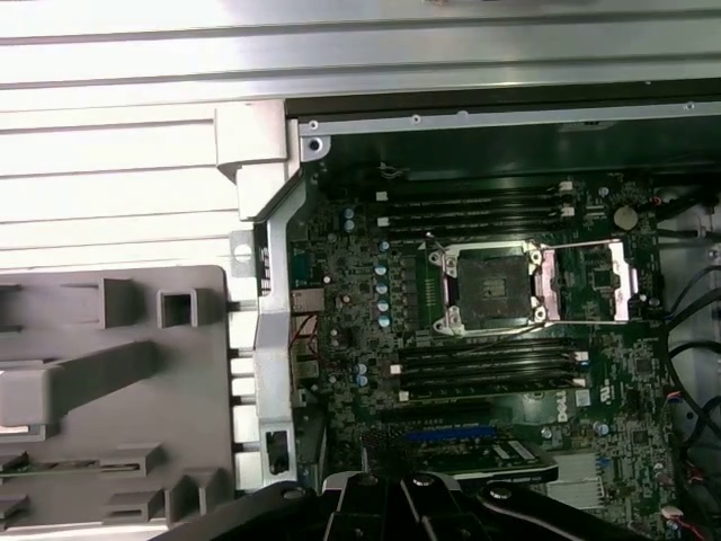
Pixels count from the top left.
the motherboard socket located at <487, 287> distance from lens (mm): 363
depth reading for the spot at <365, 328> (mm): 362
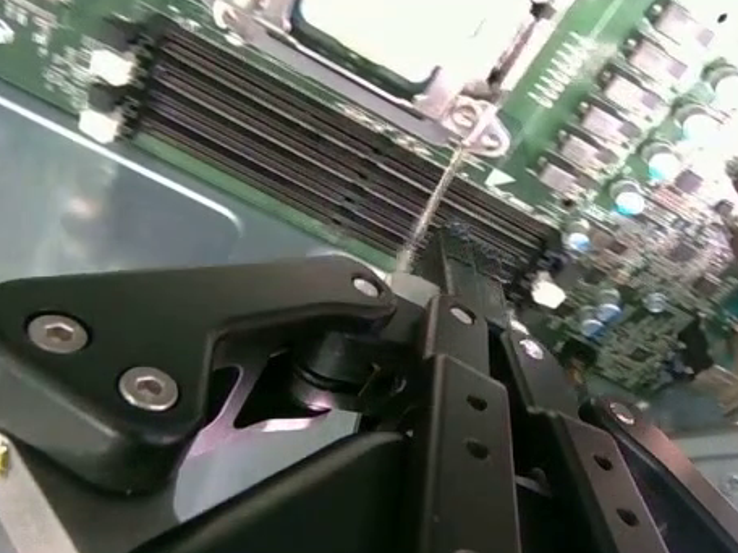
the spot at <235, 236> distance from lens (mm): 216
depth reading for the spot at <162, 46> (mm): 193
